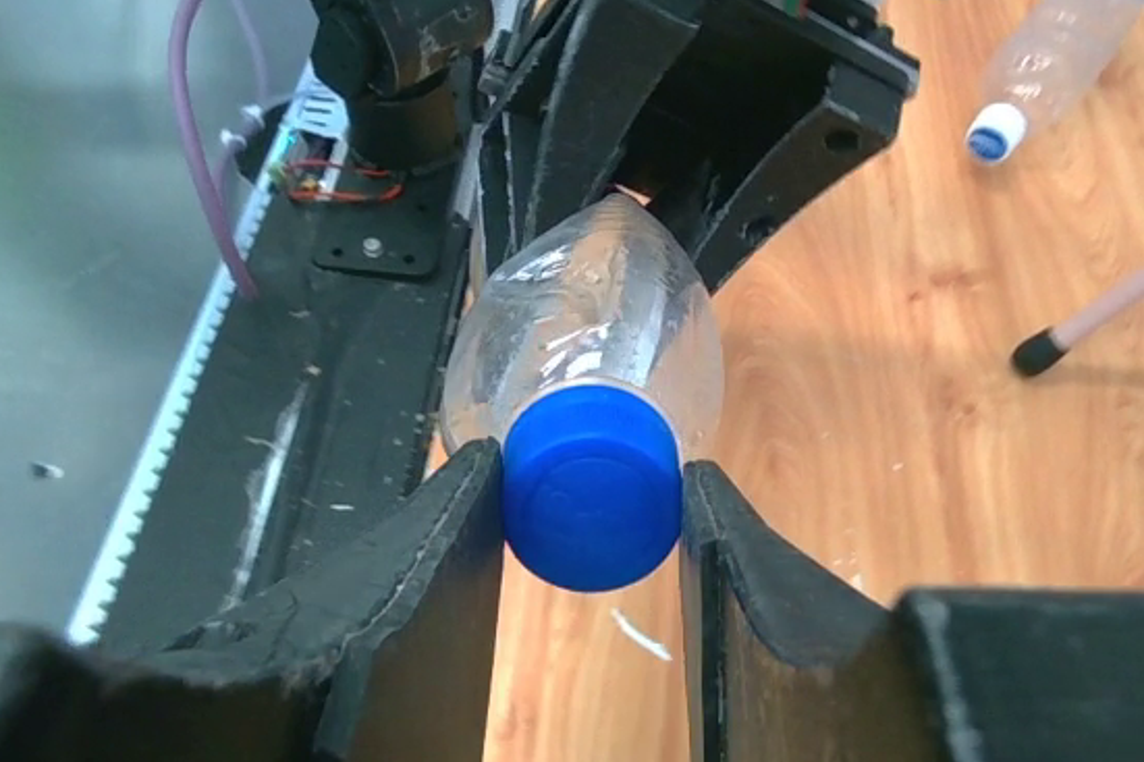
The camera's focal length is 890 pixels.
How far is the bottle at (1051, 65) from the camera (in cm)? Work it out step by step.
Actual span ~ 6.0 cm
Opposite edges: (1014, 33), (1082, 92)
Apparent span = sqrt((1082 - 1014)**2 + (92 - 33)**2) = 90 px
Depth = focal length * actual span / apparent span = 890 * 6.0 / 90 = 59.3 cm
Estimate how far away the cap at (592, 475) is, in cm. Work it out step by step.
Actual span ~ 3.3 cm
Opposite edges: (592, 385), (592, 590)
Apparent span = 590 - 385 = 205 px
Depth = focal length * actual span / apparent span = 890 * 3.3 / 205 = 14.3 cm
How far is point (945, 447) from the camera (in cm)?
46.8
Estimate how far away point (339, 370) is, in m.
0.463
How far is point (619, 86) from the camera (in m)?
0.191
